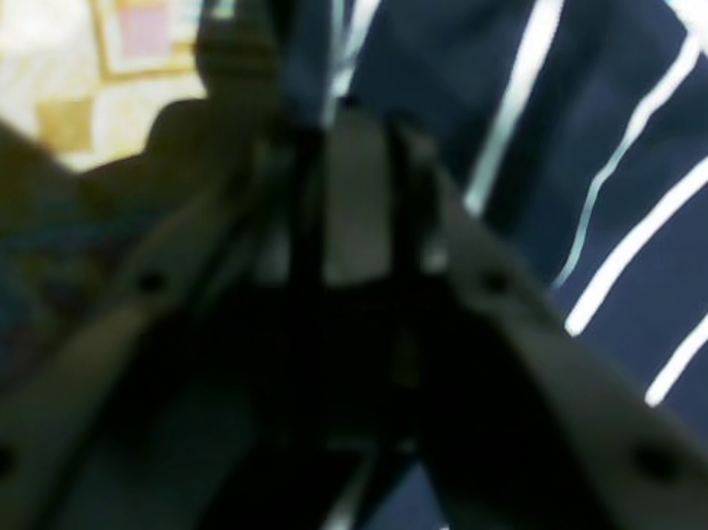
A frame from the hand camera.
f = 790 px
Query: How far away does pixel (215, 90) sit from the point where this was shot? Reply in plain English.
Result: Looks like 9.7 cm.
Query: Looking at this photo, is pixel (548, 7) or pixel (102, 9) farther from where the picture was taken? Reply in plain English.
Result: Looks like pixel (548, 7).
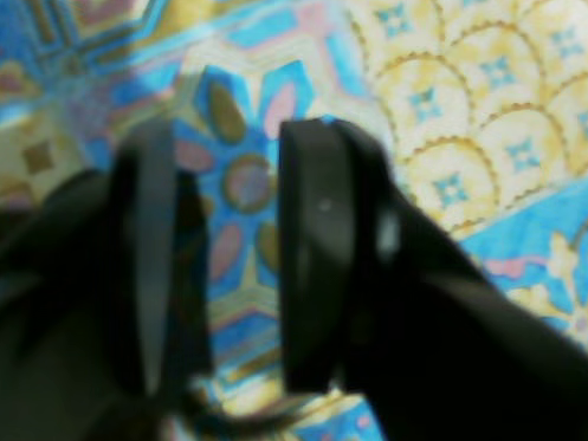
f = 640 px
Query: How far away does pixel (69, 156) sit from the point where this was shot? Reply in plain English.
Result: Looks like 17.5 cm.
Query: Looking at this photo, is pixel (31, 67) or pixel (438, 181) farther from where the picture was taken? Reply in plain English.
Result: Looks like pixel (438, 181).
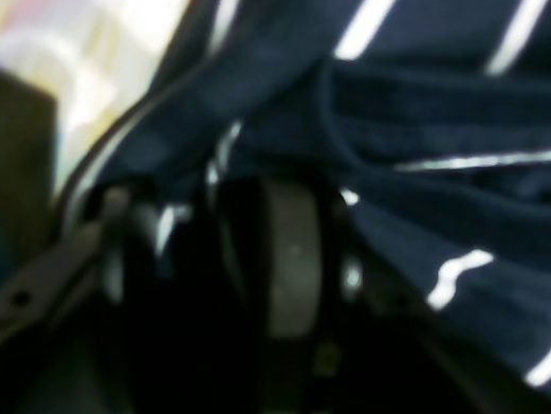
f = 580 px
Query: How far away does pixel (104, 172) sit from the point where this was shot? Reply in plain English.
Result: Looks like 10.6 cm.
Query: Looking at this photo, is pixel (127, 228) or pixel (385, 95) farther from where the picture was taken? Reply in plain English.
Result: Looks like pixel (385, 95).
